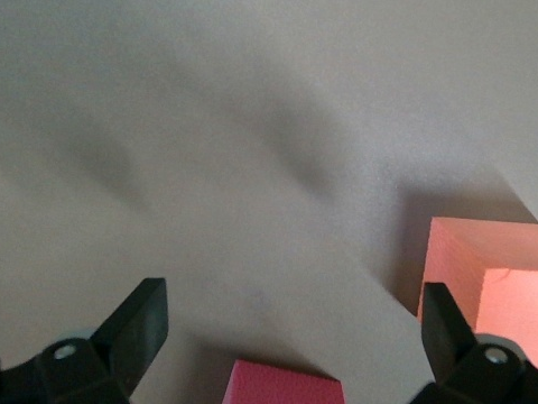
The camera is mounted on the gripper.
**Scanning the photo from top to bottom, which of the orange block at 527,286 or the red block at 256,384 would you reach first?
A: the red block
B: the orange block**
B

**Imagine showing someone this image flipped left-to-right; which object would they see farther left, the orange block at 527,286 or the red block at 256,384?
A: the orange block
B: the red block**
A

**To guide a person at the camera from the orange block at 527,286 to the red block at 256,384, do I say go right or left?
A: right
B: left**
B

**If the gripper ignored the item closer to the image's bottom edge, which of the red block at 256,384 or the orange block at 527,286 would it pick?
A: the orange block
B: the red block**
A

